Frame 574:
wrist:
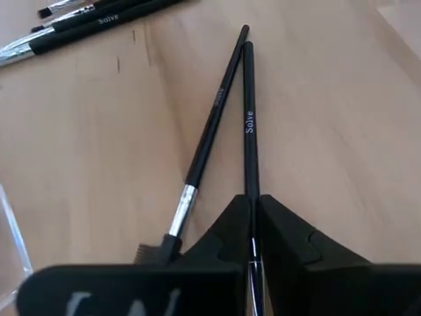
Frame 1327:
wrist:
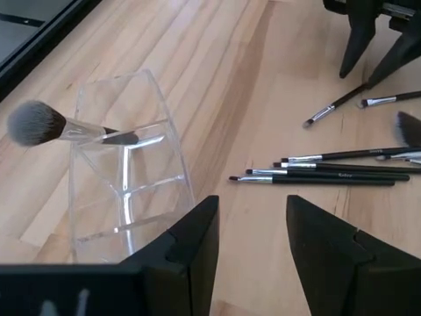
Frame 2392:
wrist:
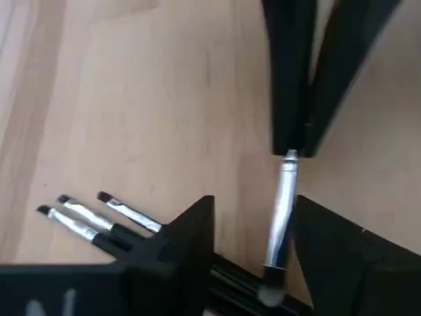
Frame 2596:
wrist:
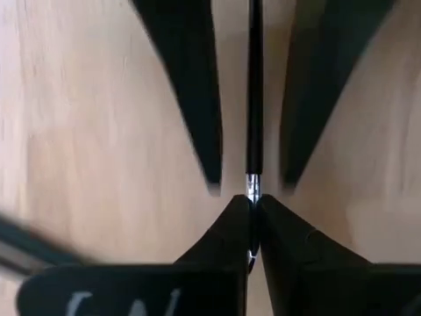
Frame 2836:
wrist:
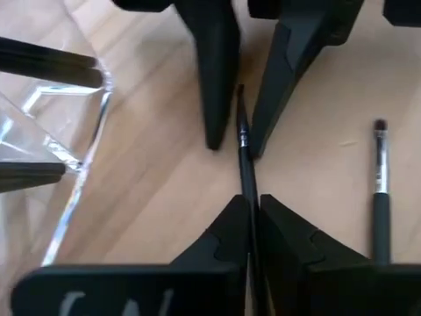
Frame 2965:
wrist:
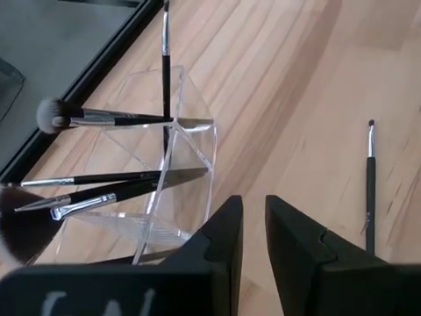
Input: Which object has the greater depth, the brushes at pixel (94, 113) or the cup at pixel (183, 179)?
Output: cup
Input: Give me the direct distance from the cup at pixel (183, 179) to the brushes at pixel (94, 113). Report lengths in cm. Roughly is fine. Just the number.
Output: 8
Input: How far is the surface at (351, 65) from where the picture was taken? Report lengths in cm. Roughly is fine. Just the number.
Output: 27
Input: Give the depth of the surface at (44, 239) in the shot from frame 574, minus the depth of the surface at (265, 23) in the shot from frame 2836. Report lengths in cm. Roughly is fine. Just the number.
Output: -5
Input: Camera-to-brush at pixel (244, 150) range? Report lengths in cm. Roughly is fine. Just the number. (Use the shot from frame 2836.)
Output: 12
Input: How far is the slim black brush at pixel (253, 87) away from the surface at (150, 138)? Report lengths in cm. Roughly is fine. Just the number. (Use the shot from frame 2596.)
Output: 5
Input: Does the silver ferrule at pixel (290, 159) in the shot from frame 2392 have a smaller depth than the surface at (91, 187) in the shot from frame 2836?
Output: yes
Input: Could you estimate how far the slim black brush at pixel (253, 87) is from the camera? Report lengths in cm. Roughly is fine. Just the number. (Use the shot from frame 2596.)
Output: 11
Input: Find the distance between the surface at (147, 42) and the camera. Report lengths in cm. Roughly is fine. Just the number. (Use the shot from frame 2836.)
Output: 17
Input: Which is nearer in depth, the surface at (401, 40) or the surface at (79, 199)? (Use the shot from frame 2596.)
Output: surface at (401, 40)
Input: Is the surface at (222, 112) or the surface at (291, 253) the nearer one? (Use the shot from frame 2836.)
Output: surface at (291, 253)
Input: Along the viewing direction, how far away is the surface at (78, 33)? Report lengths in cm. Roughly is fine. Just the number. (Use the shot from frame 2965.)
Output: 243
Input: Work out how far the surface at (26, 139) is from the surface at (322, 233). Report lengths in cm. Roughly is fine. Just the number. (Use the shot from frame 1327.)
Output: 15
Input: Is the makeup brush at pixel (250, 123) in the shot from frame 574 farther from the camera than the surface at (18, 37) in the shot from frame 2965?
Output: no
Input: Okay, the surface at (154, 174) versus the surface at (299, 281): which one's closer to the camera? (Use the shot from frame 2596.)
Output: surface at (299, 281)
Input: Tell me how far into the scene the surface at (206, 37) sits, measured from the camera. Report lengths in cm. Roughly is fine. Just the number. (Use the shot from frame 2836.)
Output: 13
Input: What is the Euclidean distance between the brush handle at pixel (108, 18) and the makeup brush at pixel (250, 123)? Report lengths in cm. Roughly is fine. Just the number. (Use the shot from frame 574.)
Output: 11
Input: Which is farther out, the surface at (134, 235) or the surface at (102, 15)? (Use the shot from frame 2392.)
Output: surface at (102, 15)
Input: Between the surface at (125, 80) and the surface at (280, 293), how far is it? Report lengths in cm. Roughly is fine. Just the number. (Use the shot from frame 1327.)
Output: 28
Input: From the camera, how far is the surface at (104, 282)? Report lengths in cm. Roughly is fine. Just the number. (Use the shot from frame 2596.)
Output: 4
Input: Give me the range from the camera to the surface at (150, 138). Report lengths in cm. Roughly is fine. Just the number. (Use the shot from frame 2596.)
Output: 13
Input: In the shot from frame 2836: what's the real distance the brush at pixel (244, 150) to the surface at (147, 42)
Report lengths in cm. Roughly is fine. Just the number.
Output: 9
